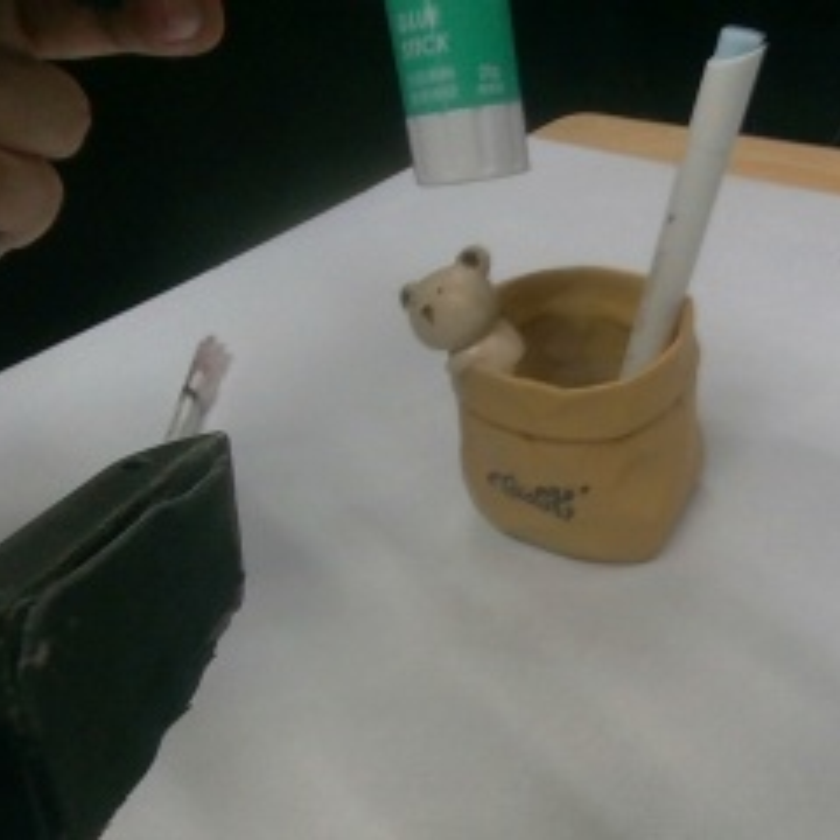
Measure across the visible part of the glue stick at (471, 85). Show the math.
Real size ~ 2.2 cm
Endpoints: (405, 94), (516, 79)
Apparent size = sqrt((516 - 405)**2 + (94 - 79)**2) = 112 px
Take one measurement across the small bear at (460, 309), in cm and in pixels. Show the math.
Real size ~ 3.2 cm
Endpoints: (440, 269), (490, 369)
Apparent size = sqrt((490 - 440)**2 + (369 - 269)**2) = 112 px
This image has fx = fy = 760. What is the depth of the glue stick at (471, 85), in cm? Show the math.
Depth = focal length * real size / apparent size = 760 * 2.2 / 112 = 14.9 cm
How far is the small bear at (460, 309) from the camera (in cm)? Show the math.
Depth = focal length * real size / apparent size = 760 * 3.2 / 112 = 21.7 cm
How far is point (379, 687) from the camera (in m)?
0.238
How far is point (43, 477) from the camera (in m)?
0.365
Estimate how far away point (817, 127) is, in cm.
145.2
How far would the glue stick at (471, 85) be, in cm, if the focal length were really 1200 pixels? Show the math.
Depth = focal length * real size / apparent size = 1200 * 2.2 / 112 = 23.6 cm
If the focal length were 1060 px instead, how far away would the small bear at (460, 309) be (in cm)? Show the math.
Depth = focal length * real size / apparent size = 1060 * 3.2 / 112 = 30.3 cm
